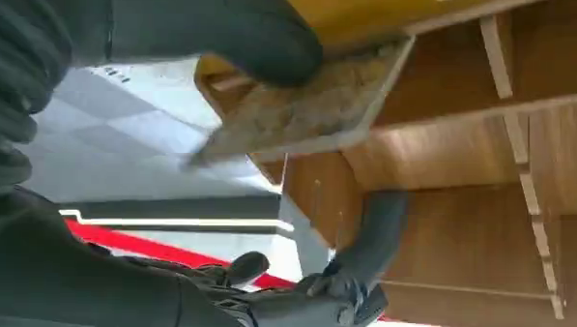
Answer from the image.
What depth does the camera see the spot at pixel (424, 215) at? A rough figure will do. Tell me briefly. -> Roughly 22 cm from the viewpoint.
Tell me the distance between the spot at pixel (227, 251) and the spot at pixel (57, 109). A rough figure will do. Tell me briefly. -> Straight line: 169 cm.
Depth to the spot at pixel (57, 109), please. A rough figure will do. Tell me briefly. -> Estimated at 248 cm.
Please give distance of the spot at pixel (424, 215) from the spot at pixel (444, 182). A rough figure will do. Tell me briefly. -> ~2 cm
